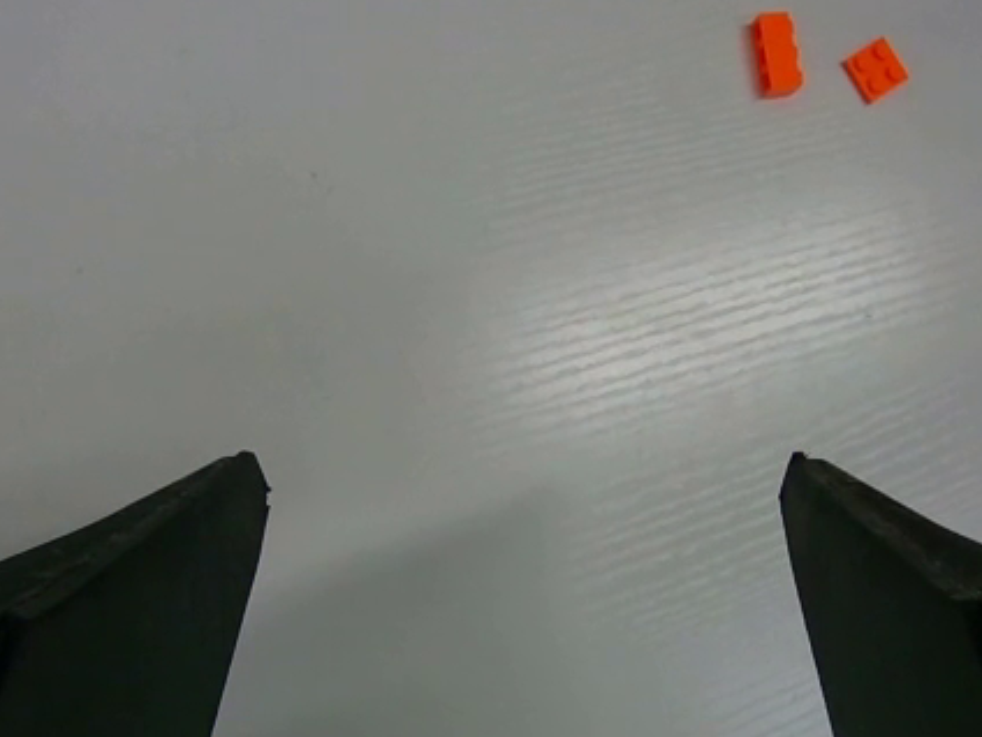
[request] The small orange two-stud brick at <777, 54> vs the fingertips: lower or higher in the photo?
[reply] Higher
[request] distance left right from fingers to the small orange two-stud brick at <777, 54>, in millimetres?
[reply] Right by 74 mm
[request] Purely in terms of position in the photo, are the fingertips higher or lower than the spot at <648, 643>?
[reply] Higher
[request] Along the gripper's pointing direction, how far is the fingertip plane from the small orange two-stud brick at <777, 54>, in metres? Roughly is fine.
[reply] Around 0.17 m
